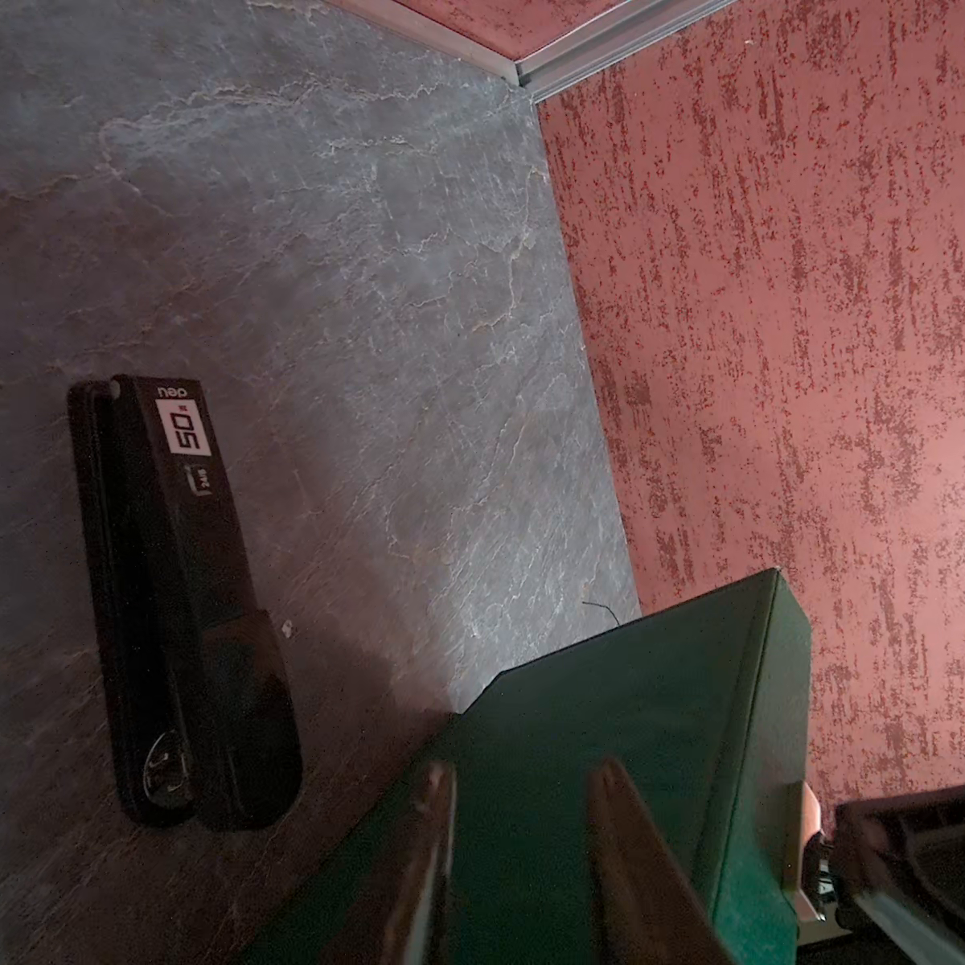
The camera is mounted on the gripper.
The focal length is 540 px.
[INFO] the black stapler real width: 5.7 cm.
[INFO] the black stapler camera distance: 17.1 cm.
